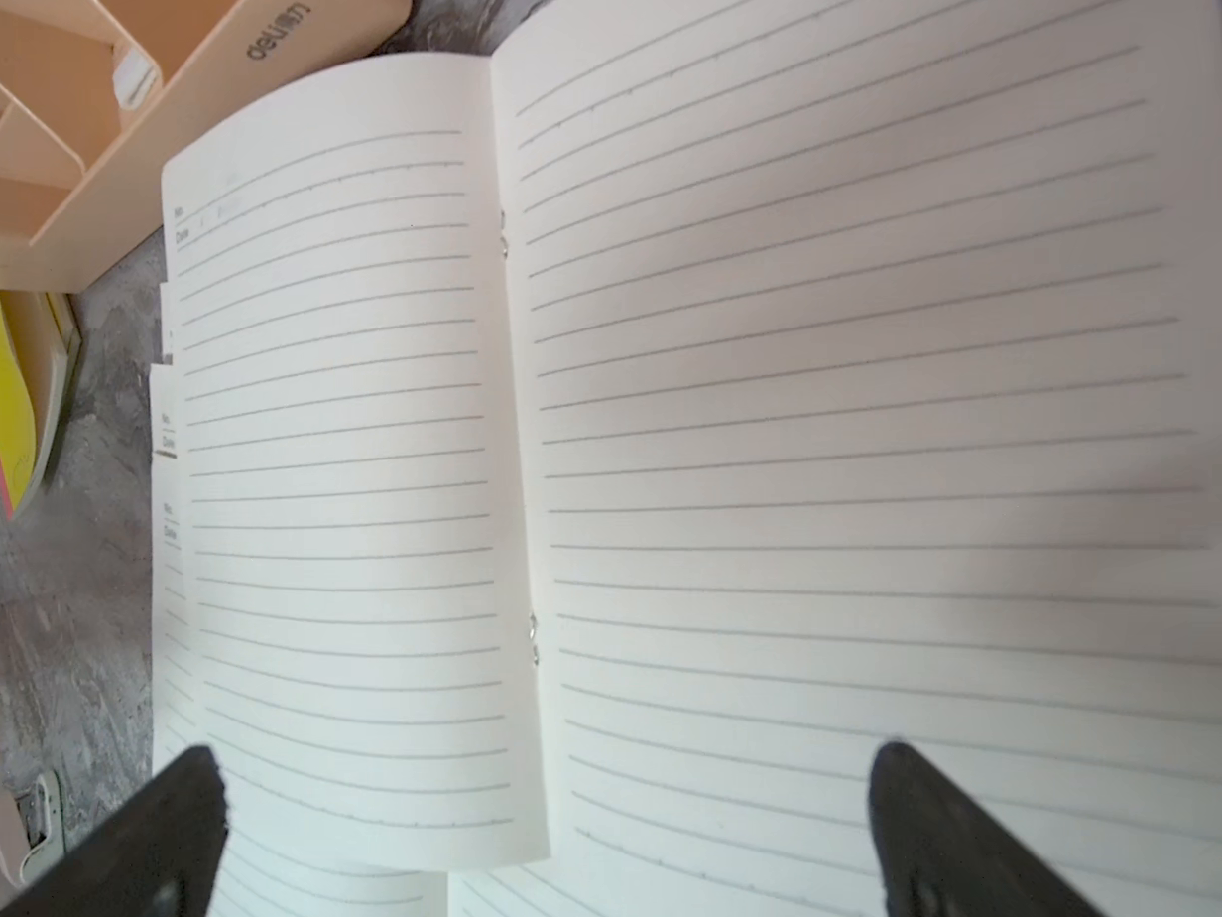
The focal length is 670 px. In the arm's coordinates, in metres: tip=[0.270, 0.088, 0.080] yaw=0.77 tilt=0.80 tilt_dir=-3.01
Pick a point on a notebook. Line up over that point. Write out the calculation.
Notebook: pixel (724, 412)
Where the gripper would land: (755, 645)
Offset right in the picture ≈ -0.009 m
Offset up in the picture ≈ 0.049 m
Picture right, in the arm's axes = (cos(yaw), sin(yaw)) = (cos(0.77), sin(0.77)) = (0.718, 0.696)
Picture up, in the arm's axes = (-sin(yaw), cos(yaw)) = (-0.696, 0.718)
Move = offset right * picture right + offset up * picture up = -0.009 * (0.718, 0.696) + 0.049 * (-0.696, 0.718) = (-0.041, 0.029) m
New position = tip + move = (0.270, 0.088) + (-0.041, 0.029) = (0.229, 0.117) m
Length of the move = sqrt((-0.041)^2 + 0.029^2) = 0.050 m
Already lined up (within 0.02 m)? 0.050 >= 0.02, so no
